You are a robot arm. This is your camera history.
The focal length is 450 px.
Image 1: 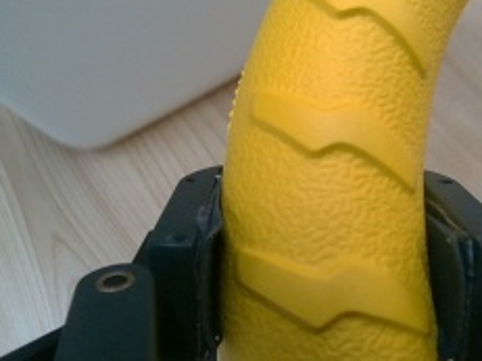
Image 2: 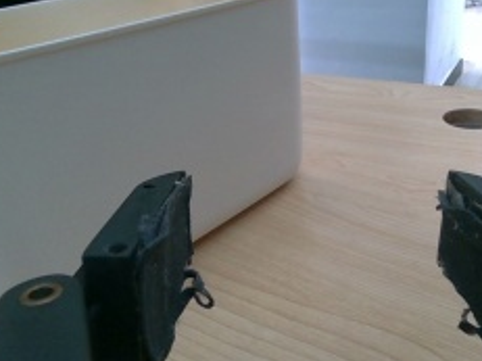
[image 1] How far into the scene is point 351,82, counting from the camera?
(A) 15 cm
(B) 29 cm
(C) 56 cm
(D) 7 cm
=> D
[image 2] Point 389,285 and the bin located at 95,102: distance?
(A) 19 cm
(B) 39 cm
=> A
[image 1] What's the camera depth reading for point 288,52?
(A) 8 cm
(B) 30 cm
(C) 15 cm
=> A
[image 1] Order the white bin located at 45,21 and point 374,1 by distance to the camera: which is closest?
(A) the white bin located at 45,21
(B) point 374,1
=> B
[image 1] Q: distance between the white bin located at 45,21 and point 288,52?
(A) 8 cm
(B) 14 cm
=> B
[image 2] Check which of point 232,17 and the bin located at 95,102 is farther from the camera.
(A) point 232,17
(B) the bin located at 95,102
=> A
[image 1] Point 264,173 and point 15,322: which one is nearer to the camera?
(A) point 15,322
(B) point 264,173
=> B
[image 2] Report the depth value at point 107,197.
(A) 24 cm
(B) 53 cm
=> A
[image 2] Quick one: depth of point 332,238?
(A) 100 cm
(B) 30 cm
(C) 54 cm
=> B
